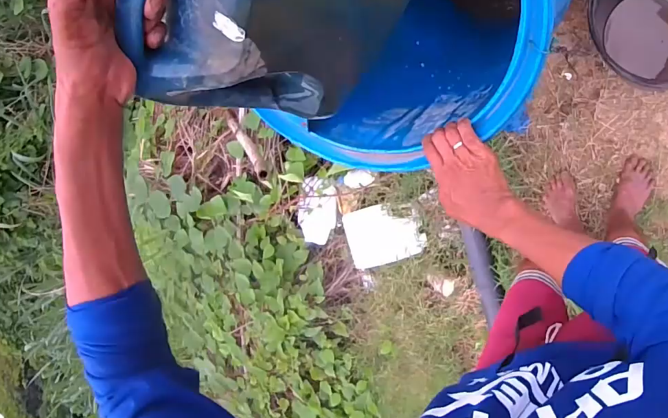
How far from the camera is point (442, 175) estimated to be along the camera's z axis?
539mm

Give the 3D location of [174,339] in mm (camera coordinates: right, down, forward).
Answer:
(-1216, 945, 2827)

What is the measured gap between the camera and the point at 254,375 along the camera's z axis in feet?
6.51

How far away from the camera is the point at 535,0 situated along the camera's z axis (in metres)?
0.36

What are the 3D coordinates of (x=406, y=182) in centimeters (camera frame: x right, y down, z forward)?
(24.2, -8.8, 138.3)

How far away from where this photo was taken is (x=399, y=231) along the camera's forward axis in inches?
55.85

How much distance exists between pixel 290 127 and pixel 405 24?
18.36 inches

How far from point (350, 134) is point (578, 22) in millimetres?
835

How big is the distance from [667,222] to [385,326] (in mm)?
1044

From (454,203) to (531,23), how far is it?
0.25 m

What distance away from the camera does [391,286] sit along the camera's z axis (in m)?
1.49

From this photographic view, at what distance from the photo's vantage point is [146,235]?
2076mm

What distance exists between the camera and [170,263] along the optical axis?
81.80 inches

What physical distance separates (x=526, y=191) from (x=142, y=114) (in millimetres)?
1964

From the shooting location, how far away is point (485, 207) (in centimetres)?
49.9

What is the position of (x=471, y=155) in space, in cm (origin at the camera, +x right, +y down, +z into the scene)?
(17.2, -6.7, 50.6)

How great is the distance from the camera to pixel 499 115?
467mm

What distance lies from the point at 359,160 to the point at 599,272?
0.41 meters
